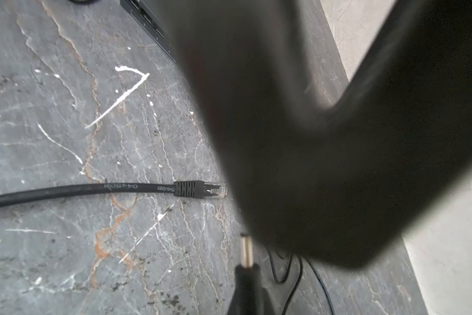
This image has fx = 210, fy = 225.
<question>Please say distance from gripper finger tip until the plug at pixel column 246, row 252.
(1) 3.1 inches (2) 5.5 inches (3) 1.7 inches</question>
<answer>(3) 1.7 inches</answer>
